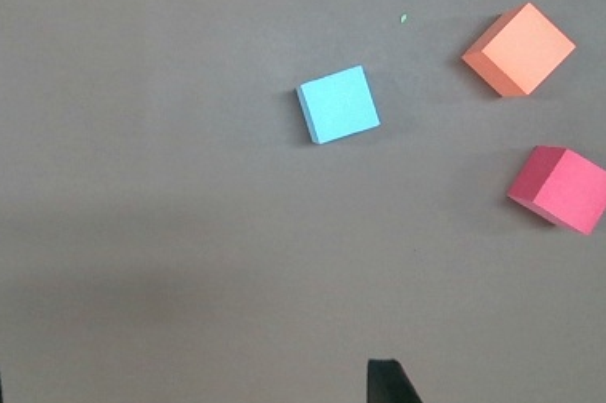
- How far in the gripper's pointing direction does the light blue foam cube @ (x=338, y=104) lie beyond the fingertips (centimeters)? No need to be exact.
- 41 cm
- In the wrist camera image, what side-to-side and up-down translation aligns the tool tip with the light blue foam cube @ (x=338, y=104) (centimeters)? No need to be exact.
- Right by 12 cm and up by 5 cm
